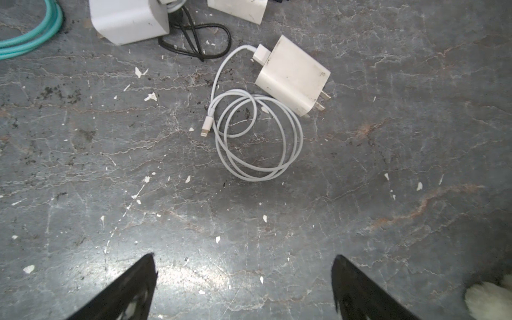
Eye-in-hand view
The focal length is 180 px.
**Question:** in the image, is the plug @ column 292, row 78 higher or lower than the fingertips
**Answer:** higher

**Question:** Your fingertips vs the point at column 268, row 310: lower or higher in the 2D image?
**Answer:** higher

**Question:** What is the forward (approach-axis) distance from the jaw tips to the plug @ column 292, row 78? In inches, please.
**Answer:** 4.7 inches

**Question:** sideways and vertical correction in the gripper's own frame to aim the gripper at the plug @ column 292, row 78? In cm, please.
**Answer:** right 4.7 centimeters and up 7.6 centimeters

